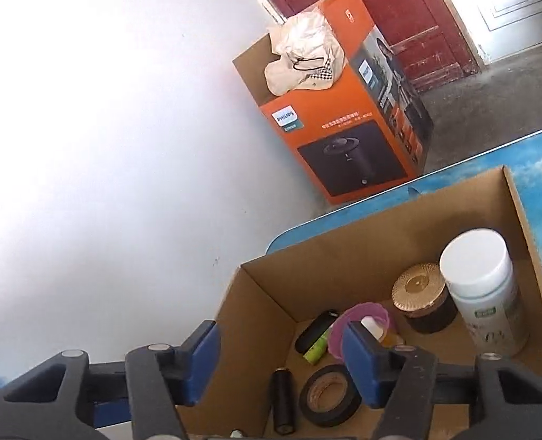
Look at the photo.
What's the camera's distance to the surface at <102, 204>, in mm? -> 1002
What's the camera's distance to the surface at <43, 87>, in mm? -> 930
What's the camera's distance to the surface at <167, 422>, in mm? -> 62
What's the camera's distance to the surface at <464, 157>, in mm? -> 1311
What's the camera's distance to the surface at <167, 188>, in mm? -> 1174
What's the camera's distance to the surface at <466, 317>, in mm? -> 260
